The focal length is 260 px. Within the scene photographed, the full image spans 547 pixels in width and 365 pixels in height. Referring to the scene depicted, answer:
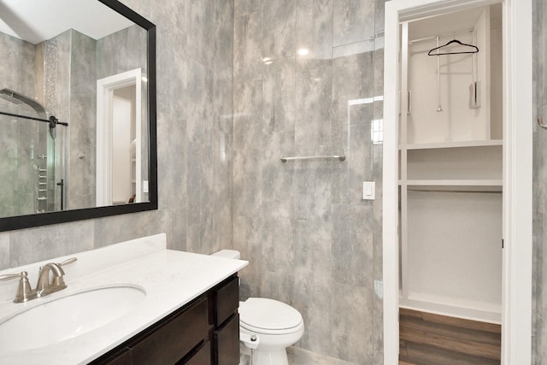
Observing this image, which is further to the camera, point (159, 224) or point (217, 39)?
point (217, 39)

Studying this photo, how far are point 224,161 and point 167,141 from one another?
0.57 meters

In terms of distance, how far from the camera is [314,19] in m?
1.83

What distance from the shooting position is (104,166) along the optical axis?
3.92ft

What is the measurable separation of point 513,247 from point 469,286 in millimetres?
1381

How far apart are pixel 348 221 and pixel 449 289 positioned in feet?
5.27

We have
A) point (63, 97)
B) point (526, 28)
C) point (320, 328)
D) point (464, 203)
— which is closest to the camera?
point (63, 97)

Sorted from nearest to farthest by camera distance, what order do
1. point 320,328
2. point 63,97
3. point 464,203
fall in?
point 63,97
point 320,328
point 464,203

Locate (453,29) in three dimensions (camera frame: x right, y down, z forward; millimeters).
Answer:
(1722, -1464, 2520)

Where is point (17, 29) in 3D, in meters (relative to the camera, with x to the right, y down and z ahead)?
(-0.90, -0.54, 0.92)

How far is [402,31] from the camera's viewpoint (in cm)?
239

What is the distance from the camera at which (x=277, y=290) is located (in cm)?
196

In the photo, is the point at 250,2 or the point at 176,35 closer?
the point at 176,35

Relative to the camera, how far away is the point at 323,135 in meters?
1.81

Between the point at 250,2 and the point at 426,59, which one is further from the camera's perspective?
the point at 426,59

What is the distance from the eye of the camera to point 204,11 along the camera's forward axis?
1781 millimetres

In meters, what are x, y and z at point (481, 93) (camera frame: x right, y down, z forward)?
(1.88, -0.80, 2.38)

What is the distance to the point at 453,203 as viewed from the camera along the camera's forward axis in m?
2.52

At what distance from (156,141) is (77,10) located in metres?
0.62

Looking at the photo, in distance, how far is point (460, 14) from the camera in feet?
7.51

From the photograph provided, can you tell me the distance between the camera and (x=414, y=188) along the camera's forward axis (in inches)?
102

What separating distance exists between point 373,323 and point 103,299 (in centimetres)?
150

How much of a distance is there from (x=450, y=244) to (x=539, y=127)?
1555 millimetres
